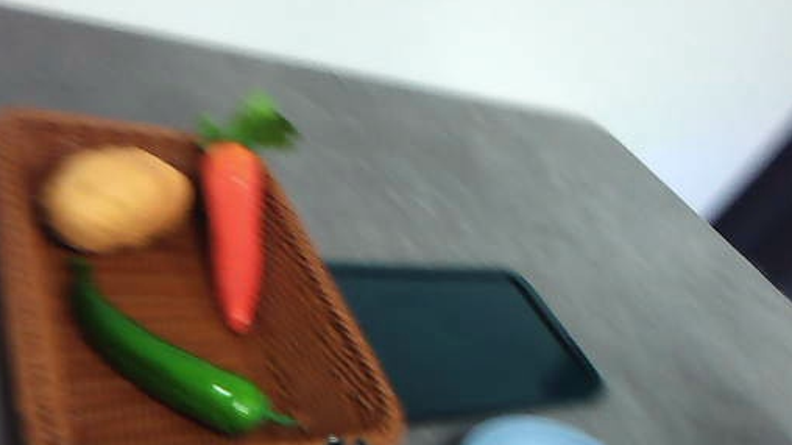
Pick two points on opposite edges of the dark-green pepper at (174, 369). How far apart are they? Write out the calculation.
True size ≈ 13.2 cm
Endpoints: (72, 294), (254, 428)
Size in pixels = √((254 − 72)² + (428 − 294)²) = 226 px
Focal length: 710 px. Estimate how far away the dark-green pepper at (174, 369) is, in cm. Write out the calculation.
Distance = focal length × true size ÷ size in pixels = 710 × 13.2 ÷ 226 = 41.5 cm
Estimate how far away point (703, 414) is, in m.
0.667
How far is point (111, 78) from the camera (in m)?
0.647
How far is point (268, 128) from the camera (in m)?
0.507
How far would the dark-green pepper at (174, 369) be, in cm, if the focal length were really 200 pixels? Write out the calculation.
Distance = focal length × true size ÷ size in pixels = 200 × 13.2 ÷ 226 = 11.7 cm
